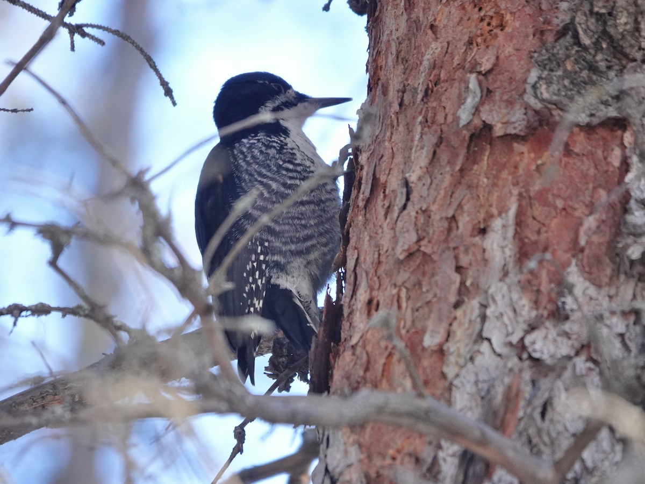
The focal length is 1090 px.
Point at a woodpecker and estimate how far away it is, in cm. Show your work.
Location: (293, 232)
Edges: (254, 382), (262, 72)
Span in the image = √((262 - 254)² + (382 - 72)²) = 310 px
Physical span ≈ 16.8 cm
Distance from the camera = focal length · physical span / span in the image = 1090 · 16.8 / 310 = 59.1 cm
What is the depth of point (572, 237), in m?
0.365
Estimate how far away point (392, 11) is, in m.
0.427
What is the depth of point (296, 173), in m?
0.596
